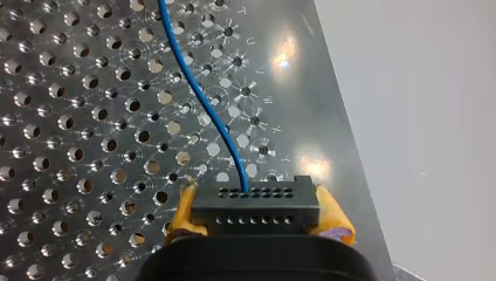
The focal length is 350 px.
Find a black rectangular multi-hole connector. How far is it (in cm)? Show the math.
Pixel: (277, 208)
Edges: (193, 206), (317, 204)
Size in pixels = √((317 − 193)² + (206 − 204)²) = 124 px
Physical size ≈ 3.8 cm
Depth = focal length × physical size ÷ size in pixels = 350 × 3.8 ÷ 124 = 10.7 cm
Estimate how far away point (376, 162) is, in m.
0.241
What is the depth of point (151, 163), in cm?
21.8
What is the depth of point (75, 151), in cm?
21.3
